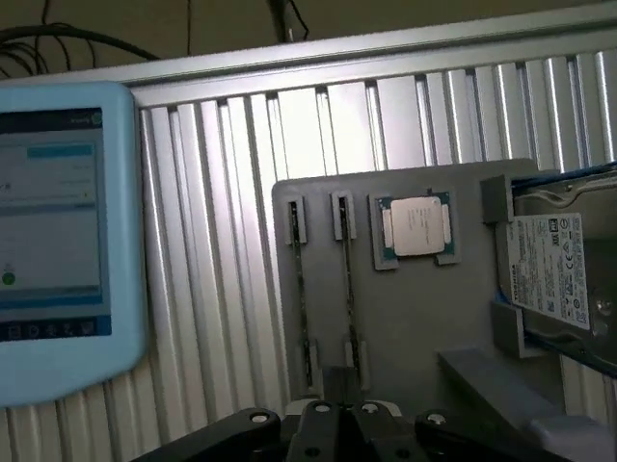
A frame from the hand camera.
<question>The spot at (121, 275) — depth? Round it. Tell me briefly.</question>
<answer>27 cm, roughly.</answer>
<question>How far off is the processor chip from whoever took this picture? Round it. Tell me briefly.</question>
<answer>28 cm from the camera.</answer>
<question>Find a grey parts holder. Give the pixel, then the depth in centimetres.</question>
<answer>(415, 319), 29 cm</answer>
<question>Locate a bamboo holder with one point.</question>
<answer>This photo doesn't show any bamboo holder.</answer>
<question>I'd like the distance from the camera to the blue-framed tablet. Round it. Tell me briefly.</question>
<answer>Around 27 cm.</answer>
